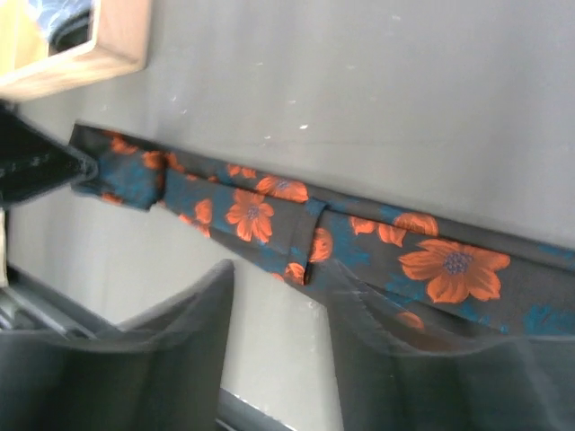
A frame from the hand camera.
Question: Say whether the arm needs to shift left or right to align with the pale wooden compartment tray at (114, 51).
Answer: left

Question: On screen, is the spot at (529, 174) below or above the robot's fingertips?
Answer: above

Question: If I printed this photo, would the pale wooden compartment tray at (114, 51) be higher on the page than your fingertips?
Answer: yes

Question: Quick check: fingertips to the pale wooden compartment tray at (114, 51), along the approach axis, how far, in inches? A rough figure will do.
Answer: 10

